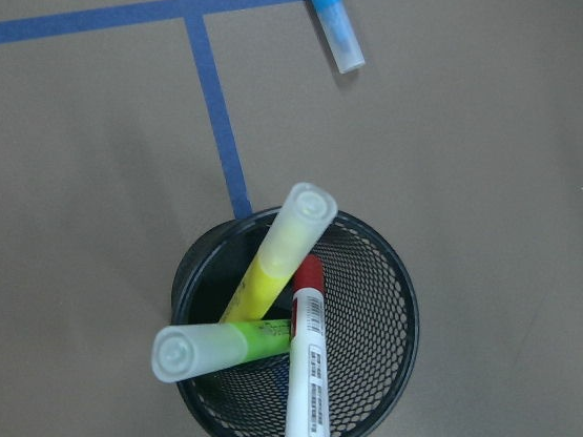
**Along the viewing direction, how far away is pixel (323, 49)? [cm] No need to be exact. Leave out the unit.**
27

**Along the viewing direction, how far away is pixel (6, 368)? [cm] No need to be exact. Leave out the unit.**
23

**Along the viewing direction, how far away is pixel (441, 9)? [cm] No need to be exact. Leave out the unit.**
30

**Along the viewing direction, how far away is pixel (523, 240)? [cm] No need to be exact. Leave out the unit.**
31

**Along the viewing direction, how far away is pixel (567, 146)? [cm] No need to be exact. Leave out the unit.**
32

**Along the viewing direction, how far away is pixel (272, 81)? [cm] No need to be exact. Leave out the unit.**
27

